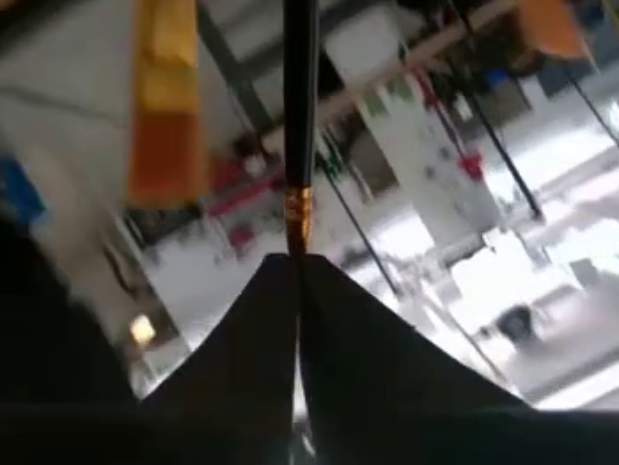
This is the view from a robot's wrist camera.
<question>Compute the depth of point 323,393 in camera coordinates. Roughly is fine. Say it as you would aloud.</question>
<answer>Eight centimetres</answer>
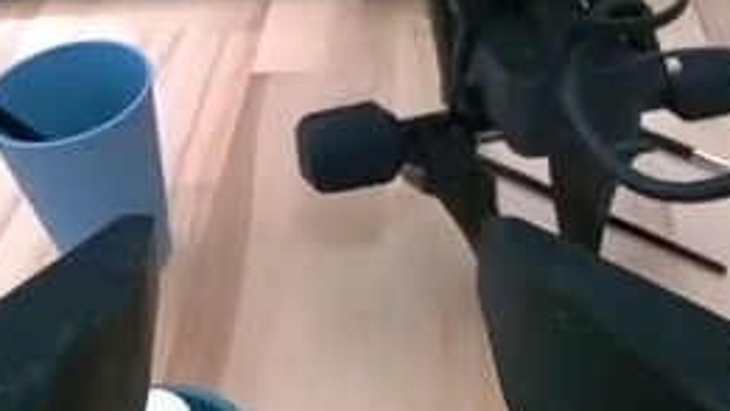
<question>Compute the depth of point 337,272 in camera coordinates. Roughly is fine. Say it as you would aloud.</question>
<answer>Forty-five centimetres</answer>
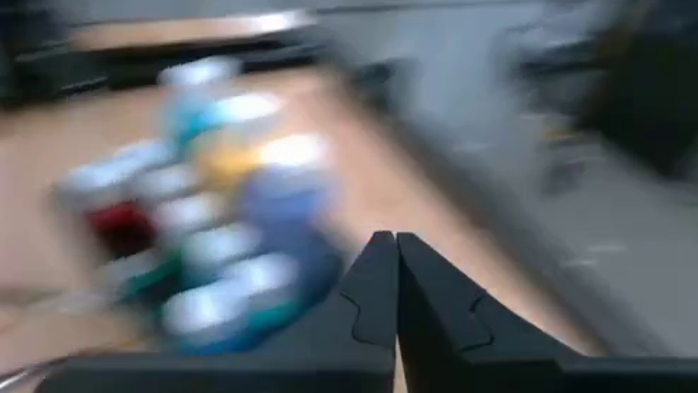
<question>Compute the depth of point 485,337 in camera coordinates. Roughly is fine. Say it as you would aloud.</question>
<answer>Six centimetres</answer>
